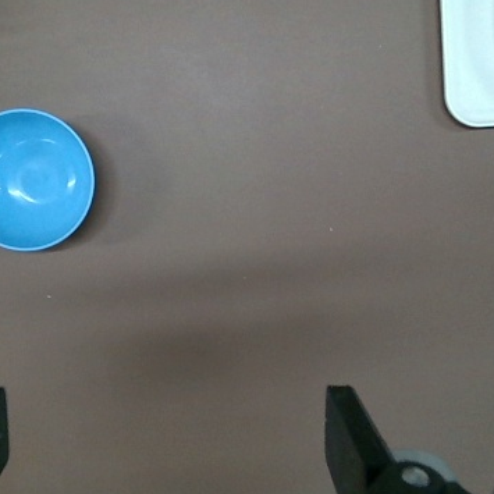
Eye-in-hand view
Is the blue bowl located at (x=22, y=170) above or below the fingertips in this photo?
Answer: above
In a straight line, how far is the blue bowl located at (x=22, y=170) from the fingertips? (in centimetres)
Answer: 42.8 cm
